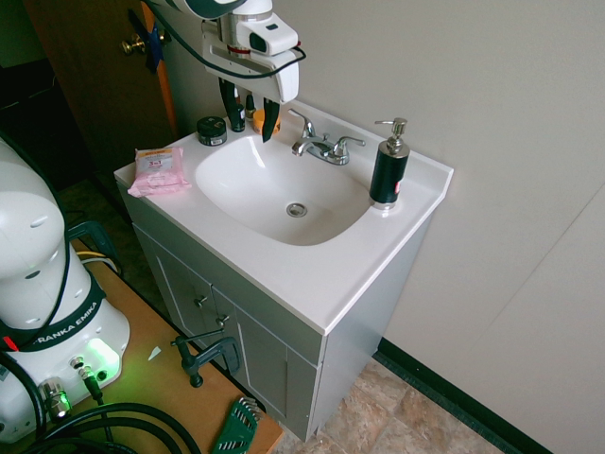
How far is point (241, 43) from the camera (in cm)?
56.0
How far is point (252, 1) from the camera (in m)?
0.529
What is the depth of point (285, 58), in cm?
56.4
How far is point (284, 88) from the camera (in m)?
0.582
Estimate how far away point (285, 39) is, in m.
0.549
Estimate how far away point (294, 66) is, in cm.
58.1
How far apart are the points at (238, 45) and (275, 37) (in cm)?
7.4
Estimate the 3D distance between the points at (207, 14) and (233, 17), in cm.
7.4
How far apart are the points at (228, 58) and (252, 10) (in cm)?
10.7
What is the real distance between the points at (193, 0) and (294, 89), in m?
0.200
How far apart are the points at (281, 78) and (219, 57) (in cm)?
14.1
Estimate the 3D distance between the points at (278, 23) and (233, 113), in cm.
20.4
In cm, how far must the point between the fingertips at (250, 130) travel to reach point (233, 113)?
4.6
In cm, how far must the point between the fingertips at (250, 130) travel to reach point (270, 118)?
7.2
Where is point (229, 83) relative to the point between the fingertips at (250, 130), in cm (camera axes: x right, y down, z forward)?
-3.1, -7.2, -4.6
